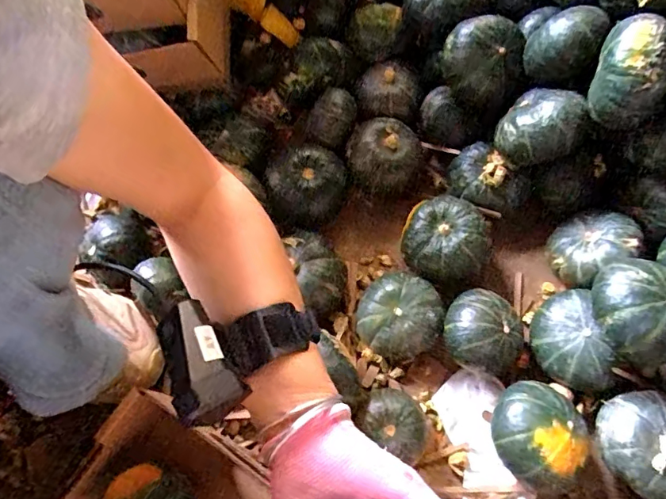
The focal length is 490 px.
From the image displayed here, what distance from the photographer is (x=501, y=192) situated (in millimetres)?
531

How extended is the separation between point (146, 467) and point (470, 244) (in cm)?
35.8

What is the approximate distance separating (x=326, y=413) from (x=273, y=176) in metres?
0.31

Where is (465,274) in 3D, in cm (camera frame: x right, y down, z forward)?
(13.3, 2.5, 48.4)

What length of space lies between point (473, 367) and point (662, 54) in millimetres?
312

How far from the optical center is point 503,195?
0.53 meters

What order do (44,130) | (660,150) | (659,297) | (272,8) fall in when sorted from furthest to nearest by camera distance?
1. (272,8)
2. (660,150)
3. (659,297)
4. (44,130)

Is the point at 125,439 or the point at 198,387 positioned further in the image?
the point at 125,439

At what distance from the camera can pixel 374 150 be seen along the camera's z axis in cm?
54.1

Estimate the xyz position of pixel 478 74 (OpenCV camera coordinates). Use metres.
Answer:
(0.158, -0.190, 0.523)

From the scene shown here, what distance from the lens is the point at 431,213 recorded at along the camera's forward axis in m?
0.50

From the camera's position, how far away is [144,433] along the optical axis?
44.6cm

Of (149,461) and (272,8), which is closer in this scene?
(149,461)

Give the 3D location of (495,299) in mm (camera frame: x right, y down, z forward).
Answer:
(157, 48, 464)

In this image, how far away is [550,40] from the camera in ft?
1.51

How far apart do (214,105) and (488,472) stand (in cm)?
49.6

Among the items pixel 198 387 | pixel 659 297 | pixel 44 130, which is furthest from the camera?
pixel 659 297

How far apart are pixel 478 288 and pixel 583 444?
0.537ft

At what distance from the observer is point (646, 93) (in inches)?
15.45

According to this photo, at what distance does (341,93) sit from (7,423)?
0.48 m

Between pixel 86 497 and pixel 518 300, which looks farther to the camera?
pixel 518 300

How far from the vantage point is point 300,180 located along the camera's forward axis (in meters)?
0.53

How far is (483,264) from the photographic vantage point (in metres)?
0.48
